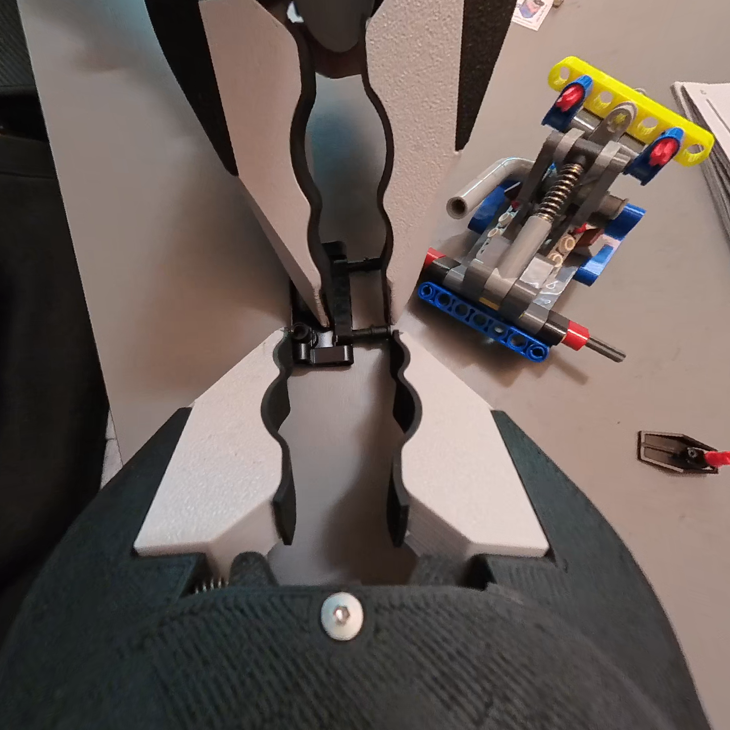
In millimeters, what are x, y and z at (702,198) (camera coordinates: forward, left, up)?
(191, -166, 83)

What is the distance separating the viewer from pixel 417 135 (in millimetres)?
106

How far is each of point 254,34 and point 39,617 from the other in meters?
0.13

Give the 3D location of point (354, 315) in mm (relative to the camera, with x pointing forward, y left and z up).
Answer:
(159, 6, 22)

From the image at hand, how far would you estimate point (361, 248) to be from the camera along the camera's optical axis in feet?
0.55

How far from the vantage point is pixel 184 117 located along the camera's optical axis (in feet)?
0.59

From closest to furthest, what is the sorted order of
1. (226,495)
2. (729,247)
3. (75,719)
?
(75,719) → (226,495) → (729,247)

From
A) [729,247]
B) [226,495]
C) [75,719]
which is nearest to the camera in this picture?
[75,719]

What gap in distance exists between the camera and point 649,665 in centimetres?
5.1

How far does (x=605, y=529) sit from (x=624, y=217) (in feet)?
0.42

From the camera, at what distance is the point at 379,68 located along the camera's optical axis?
9.8 cm

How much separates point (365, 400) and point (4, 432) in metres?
0.15

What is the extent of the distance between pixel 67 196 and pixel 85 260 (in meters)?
0.04

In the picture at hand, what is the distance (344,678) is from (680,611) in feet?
0.52

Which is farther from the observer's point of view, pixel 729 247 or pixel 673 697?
pixel 729 247

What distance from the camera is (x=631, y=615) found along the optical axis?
0.06 metres

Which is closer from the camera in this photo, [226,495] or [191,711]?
[191,711]

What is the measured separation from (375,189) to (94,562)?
177 mm

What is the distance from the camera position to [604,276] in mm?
175

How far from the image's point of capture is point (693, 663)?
13.4 cm

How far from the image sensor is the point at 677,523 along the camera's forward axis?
0.483 feet

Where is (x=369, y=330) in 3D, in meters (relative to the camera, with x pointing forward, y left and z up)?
(0.151, 0.000, 0.015)
